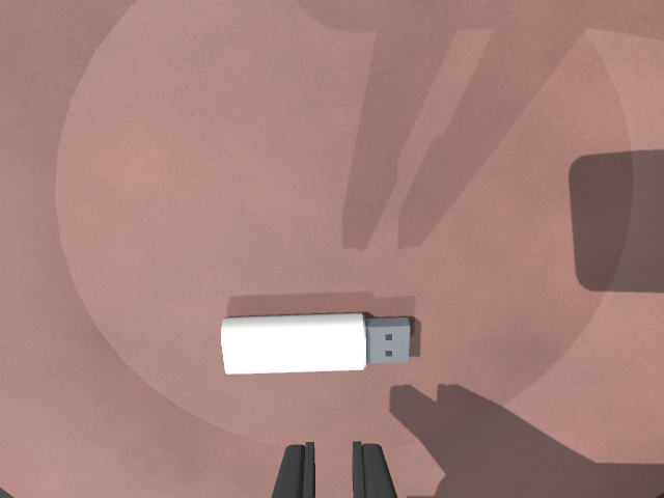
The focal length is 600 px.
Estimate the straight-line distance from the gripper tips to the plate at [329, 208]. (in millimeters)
I'd put it at 60 millimeters.
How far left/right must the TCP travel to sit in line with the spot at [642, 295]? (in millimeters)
83 millimeters right.
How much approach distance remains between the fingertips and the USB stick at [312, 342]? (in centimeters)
3.5 centimeters.
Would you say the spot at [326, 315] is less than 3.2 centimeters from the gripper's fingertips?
no
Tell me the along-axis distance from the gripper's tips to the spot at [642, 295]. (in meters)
Estimated 0.043 meters.
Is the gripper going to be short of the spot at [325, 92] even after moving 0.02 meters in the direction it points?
yes
